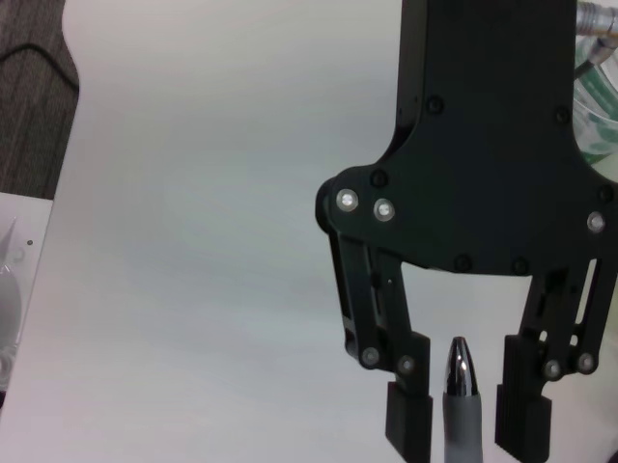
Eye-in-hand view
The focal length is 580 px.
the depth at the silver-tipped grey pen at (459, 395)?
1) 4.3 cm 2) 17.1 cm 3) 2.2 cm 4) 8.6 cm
2) 17.1 cm
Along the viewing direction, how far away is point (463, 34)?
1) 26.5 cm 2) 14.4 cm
2) 14.4 cm
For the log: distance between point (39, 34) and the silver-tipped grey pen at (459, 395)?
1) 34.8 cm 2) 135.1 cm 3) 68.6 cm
2) 135.1 cm
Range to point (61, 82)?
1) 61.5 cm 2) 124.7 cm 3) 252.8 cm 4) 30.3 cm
2) 124.7 cm
